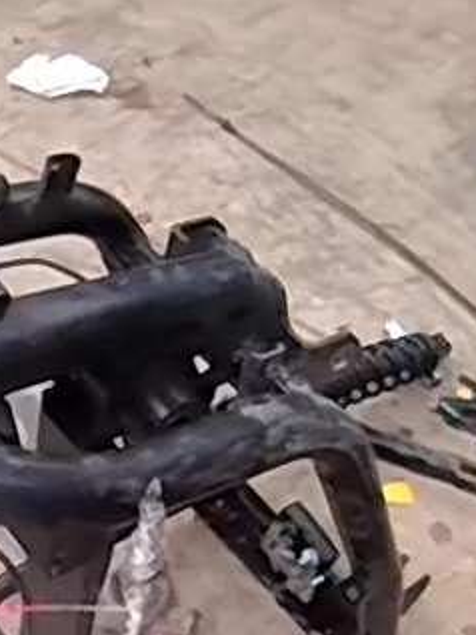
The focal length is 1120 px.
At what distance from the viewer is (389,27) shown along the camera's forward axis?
1.44 m

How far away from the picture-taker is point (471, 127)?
1.31 meters

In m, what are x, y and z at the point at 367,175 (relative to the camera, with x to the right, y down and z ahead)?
(0.146, -0.161, 1.254)

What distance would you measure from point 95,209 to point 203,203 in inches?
24.36

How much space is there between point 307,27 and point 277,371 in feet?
3.07

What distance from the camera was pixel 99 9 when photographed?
58.11 inches

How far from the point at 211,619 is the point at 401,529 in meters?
0.18

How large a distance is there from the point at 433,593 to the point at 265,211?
1.520ft

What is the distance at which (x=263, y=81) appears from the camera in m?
1.36

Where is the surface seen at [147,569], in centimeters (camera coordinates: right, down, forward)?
(-2.6, 7.4, 33.0)

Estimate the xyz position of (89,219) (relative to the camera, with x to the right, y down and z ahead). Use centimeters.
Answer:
(-8.2, -5.4, 61.5)

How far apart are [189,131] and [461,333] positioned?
41.0 cm

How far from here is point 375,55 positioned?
4.640ft

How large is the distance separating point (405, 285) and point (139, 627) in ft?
2.88

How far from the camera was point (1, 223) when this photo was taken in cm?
56.4

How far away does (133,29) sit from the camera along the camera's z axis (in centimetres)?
142.5

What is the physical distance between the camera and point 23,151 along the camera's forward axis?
1.27 meters

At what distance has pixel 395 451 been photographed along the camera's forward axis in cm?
100.7
